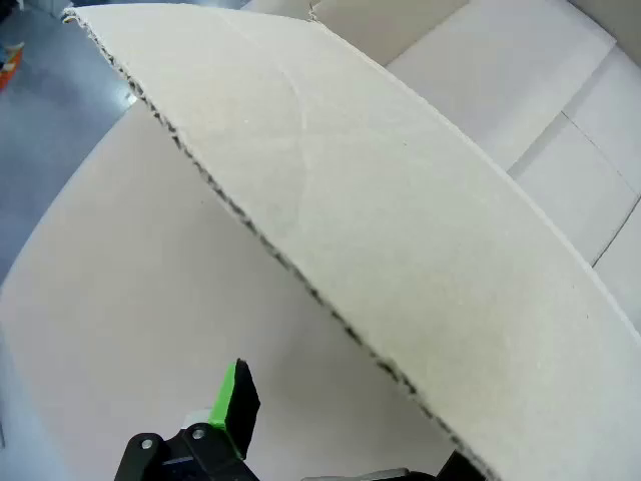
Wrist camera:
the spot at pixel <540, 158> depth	22.8 cm
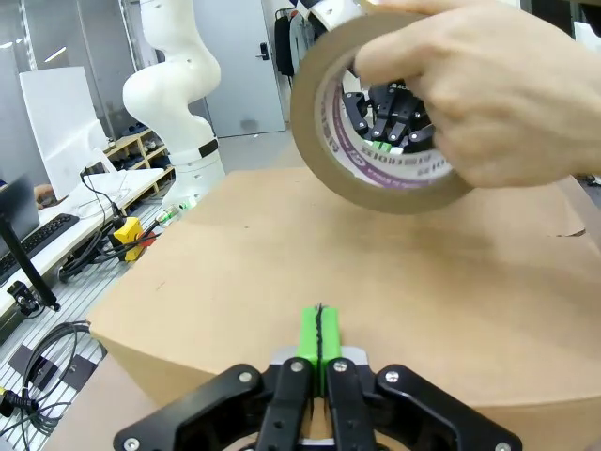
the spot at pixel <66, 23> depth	195.5 cm
